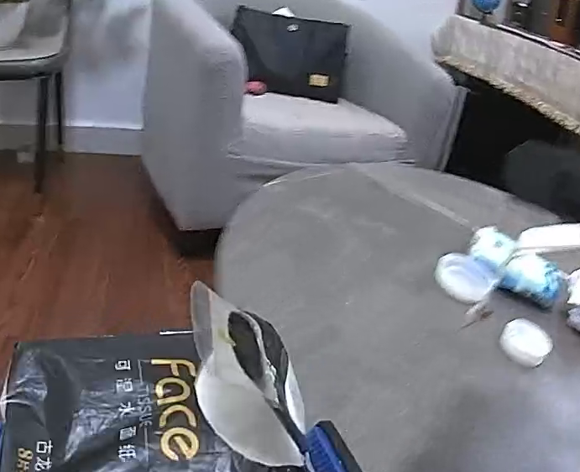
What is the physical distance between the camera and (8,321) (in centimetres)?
90.3

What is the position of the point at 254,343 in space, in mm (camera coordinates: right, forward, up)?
(-8, 127, -27)

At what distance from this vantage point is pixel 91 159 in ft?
5.408

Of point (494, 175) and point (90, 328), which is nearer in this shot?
point (90, 328)

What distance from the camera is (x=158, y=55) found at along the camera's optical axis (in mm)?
1165

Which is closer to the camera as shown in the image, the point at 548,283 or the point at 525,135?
the point at 548,283

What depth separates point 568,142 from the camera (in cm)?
172.1

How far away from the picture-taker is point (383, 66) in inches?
53.35

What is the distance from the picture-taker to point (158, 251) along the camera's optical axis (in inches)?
48.60

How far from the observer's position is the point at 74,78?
5.150ft

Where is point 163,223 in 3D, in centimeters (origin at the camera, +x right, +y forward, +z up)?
(-33.8, 135.8, 3.4)

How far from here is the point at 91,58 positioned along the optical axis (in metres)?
1.551

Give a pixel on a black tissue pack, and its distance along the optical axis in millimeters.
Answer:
[127,434], 96 millimeters

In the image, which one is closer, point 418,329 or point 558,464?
point 558,464

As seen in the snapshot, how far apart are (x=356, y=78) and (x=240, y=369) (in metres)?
1.419

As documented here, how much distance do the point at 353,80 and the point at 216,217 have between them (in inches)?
24.14

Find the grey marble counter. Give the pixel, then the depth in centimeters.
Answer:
(378, 241), 36.7 centimeters

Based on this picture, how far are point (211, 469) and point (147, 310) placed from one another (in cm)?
98.6

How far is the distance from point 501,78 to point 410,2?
0.457m
